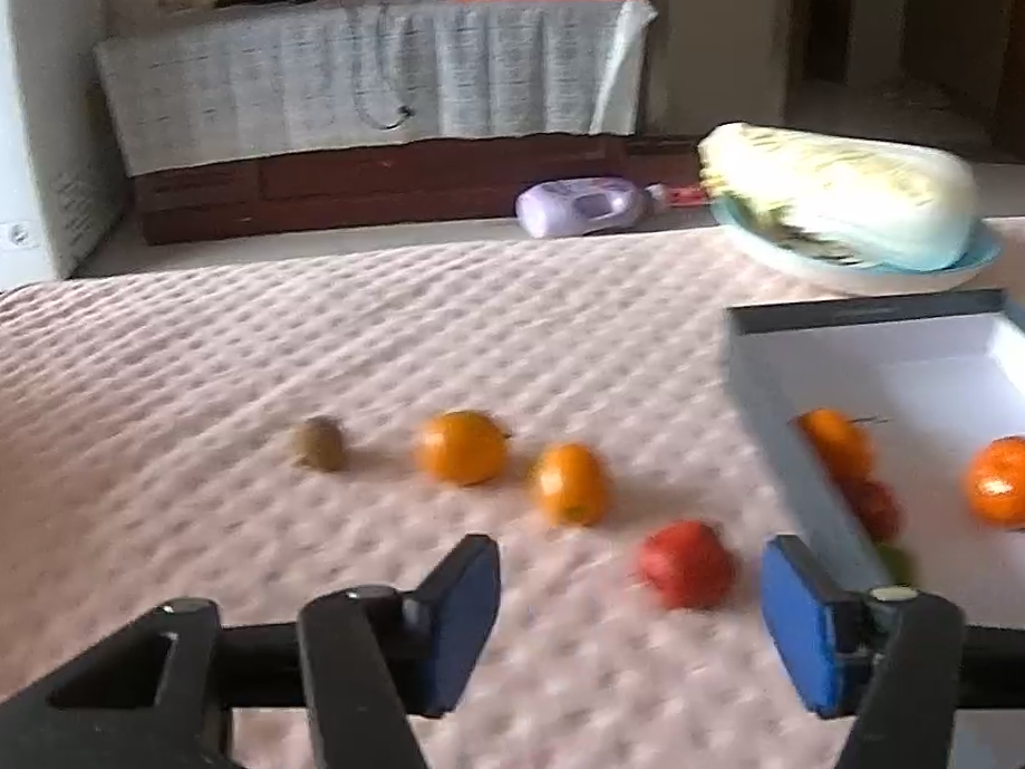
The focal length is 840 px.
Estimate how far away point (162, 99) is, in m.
1.553
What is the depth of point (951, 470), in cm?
36.9
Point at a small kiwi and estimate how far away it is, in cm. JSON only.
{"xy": [320, 442], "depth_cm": 35.6}
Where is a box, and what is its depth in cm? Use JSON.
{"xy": [926, 375], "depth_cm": 44.0}
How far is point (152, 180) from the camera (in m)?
1.651
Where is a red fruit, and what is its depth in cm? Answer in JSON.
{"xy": [686, 565], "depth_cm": 28.7}
